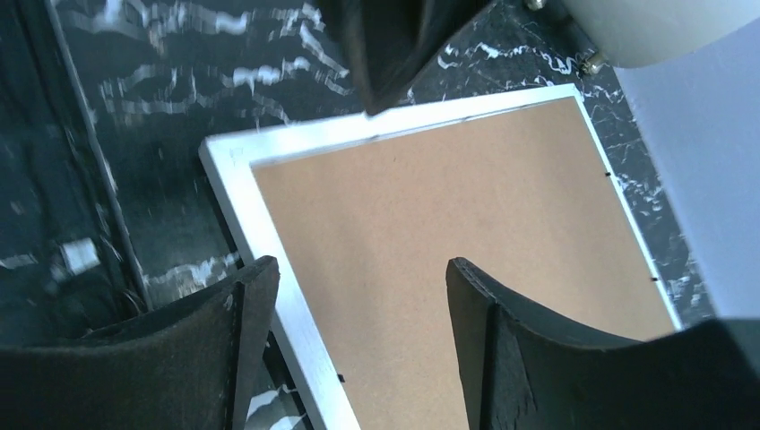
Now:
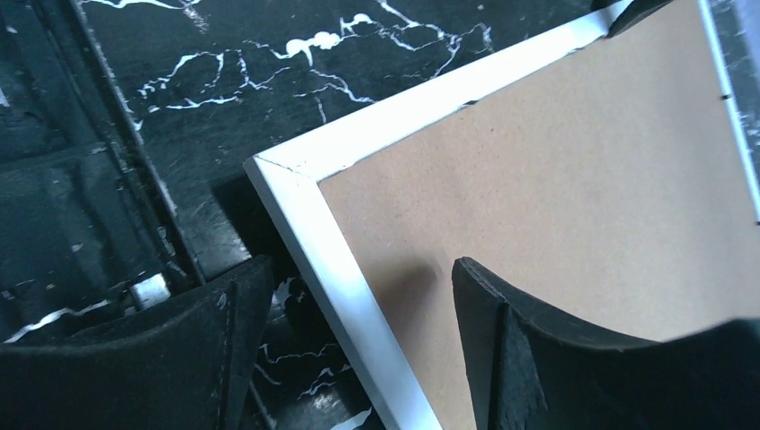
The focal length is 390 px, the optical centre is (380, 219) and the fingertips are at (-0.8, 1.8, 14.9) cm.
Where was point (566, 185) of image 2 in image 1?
[460, 212]
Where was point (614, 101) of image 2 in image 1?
[503, 159]
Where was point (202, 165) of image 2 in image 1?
[145, 157]
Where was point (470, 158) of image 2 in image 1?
[375, 175]
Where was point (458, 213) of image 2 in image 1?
[363, 213]
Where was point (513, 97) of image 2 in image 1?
[412, 140]
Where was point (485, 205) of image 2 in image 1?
[386, 211]
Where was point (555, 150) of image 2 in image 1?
[450, 184]
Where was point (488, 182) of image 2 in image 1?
[389, 195]
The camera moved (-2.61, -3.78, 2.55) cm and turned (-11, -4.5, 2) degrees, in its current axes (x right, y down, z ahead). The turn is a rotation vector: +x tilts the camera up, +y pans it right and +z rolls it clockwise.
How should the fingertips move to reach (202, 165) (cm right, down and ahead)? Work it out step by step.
Match in image 1: (145, 157)
Lens distortion: small
Without the rotation = (145, 157) rotated by (11, 4.5, -2) degrees = (172, 89)
Parallax in y = 89 − 165 = -76 px
Pixels from centre = 89 − 219 = -130 px
Depth = (focal length × move down − pixels from centre × move ahead) ÷ parallax = (390 × (-3.78) − (-130) × 2.55) ÷ (-76) = (-1474.2 − (-331.5)) ÷ (-76) = -1142.7 ÷ (-76) = 15.0 cm
Right of the camera = (x − centre x) × depth ÷ focal length = (202 − 380) × 15.0 ÷ 390 = -6.8 cm
Down from the camera = (y − centre y) × depth ÷ focal length = (165 − 219) × 15.0 ÷ 390 = -2.1 cm
From the fingertips = (right, down, depth) − fingertips = (-6.8, -2.1, 15.0) − (-0.8, 1.8, 14.9) = (-6.0, -3.9, 0.1) cm
Would the fingertips close on that exact spot? no
